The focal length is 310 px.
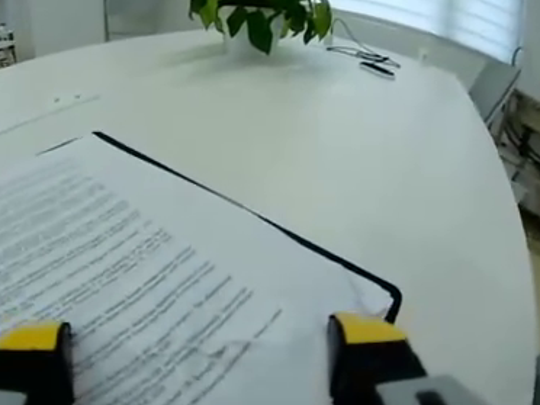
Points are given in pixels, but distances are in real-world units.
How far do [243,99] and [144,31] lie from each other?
3.073 m

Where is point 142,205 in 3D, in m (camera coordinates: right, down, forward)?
(-0.081, 0.002, 0.185)

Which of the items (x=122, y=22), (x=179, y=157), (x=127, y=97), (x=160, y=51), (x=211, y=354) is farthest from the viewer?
(x=122, y=22)

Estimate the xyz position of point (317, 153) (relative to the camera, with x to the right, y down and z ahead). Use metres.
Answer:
(0.048, -0.048, 0.302)

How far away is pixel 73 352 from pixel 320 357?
0.107 metres

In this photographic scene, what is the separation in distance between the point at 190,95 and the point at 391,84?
503 mm

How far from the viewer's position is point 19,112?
0.313 metres

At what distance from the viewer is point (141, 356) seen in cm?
10.8

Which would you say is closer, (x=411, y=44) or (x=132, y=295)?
(x=132, y=295)

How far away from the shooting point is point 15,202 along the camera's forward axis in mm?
161

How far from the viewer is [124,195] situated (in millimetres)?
190

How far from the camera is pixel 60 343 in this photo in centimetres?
7.1

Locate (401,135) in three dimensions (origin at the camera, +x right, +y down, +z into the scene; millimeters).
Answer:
(184, -86, 386)

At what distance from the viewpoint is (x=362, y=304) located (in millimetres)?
150

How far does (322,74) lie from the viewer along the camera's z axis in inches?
24.52

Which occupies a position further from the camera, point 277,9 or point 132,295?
point 277,9

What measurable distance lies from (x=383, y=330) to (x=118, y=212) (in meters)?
0.163

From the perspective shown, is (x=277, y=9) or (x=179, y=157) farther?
(x=277, y=9)

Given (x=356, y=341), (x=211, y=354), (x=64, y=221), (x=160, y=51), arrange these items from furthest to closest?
1. (x=160, y=51)
2. (x=64, y=221)
3. (x=211, y=354)
4. (x=356, y=341)

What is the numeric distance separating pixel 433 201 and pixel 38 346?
0.302 metres

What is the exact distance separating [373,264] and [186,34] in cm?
118.3

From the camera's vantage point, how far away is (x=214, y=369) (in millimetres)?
111

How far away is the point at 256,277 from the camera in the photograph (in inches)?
6.10
